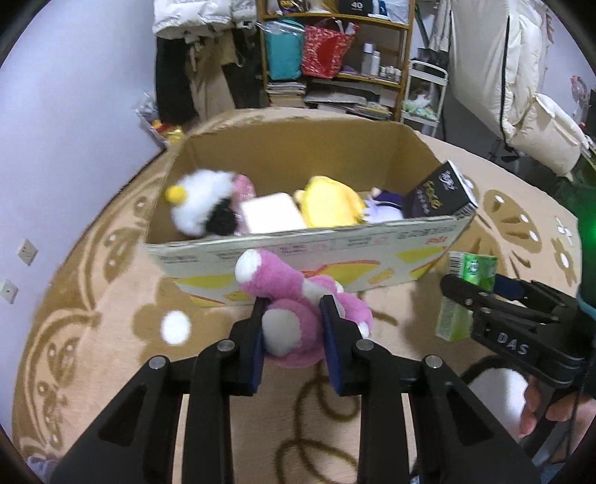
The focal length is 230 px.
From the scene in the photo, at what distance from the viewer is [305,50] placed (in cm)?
75.0

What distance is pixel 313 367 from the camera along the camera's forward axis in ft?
0.590

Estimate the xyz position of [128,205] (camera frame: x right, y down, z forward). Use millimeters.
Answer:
(-290, -65, 320)

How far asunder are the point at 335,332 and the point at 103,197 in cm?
126.2

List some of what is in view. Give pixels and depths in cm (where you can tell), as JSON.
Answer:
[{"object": "white-and-black plush", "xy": [201, 209], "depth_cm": 17.1}, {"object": "purple wall", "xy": [75, 112]}, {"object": "yellow plush", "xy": [332, 203], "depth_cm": 22.7}, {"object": "black tissue box", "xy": [440, 194], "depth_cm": 15.2}, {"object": "pink plush toy", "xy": [298, 309]}, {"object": "pink pack", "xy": [243, 191], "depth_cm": 24.1}]

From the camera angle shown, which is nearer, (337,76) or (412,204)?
(412,204)

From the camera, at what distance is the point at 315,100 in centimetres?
100.0

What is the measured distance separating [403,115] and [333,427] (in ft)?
3.919

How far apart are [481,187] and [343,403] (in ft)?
1.469

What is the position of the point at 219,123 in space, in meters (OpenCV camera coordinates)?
(-0.197, -0.311, 0.517)

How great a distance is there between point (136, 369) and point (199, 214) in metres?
0.168

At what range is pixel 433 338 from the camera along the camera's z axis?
0.614 ft

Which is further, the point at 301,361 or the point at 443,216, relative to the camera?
the point at 443,216

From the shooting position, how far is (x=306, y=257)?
151mm

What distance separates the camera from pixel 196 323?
0.654 ft

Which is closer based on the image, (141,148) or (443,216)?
(443,216)

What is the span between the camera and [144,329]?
0.619 ft

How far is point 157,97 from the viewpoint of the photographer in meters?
0.781
